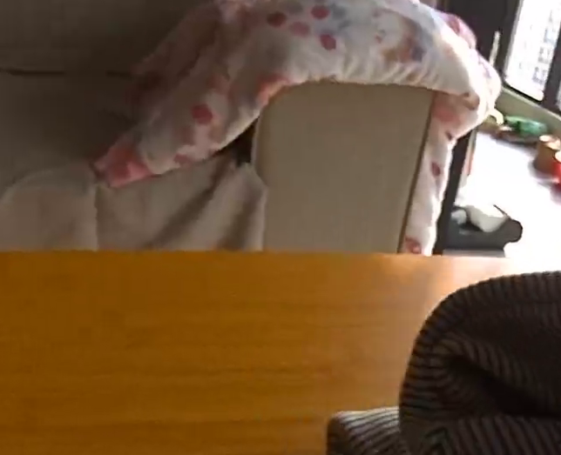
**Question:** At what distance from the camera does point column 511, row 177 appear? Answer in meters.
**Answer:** 2.752 m.

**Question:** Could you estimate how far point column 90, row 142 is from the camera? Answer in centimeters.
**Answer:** 89.1 cm.

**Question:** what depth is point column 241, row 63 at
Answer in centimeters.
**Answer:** 76.4 cm.

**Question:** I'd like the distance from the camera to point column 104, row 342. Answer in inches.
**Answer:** 13.6 in.

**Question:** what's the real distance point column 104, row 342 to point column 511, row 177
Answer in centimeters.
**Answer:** 266.5 cm.

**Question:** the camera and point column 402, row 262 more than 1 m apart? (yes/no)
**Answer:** No.

